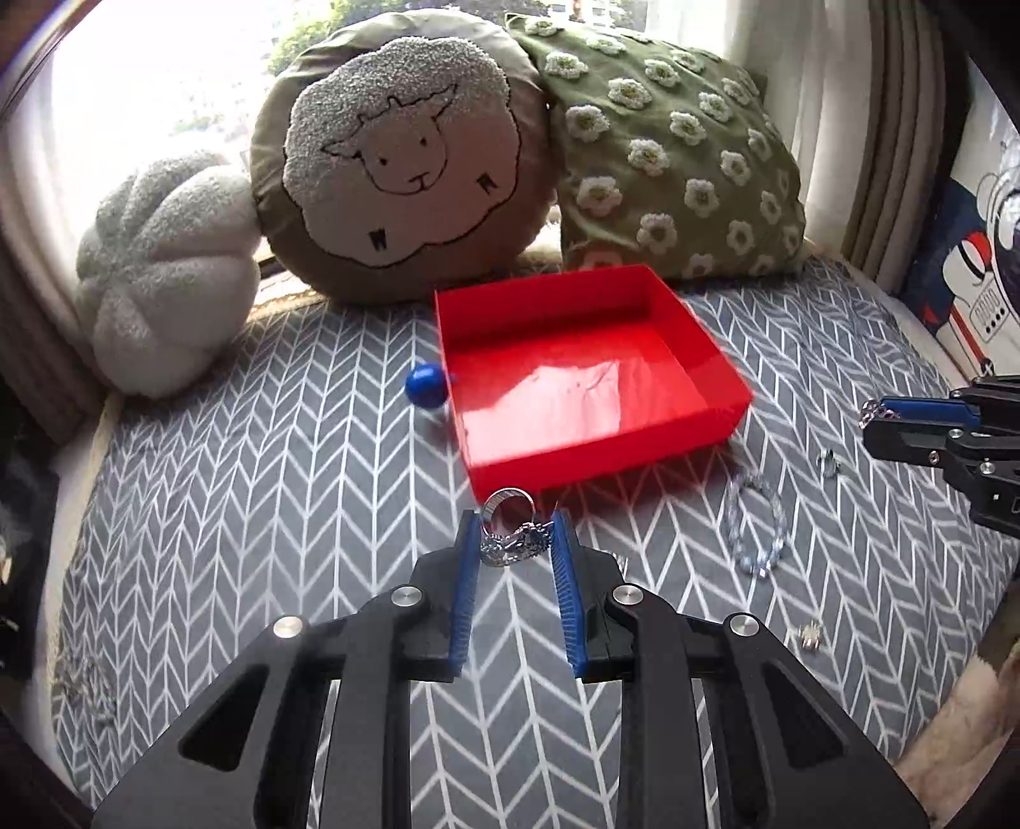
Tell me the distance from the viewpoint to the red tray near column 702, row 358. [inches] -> 11.3
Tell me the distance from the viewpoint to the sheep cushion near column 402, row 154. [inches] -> 11.6
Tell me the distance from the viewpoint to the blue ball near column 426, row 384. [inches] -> 10.7
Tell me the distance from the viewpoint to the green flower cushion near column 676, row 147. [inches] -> 12.5
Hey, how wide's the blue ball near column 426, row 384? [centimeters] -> 3.1
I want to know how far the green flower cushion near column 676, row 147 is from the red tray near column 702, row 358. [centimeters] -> 24.9
